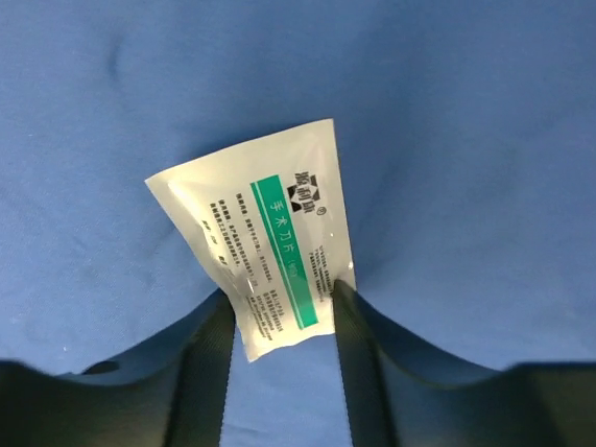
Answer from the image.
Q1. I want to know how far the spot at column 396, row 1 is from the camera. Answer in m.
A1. 0.087 m

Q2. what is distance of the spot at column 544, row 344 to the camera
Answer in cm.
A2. 17.5 cm

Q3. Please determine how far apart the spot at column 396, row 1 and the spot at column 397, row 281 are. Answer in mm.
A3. 91 mm

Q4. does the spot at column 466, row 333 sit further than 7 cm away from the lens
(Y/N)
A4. Y

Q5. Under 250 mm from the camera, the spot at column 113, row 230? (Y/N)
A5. Y

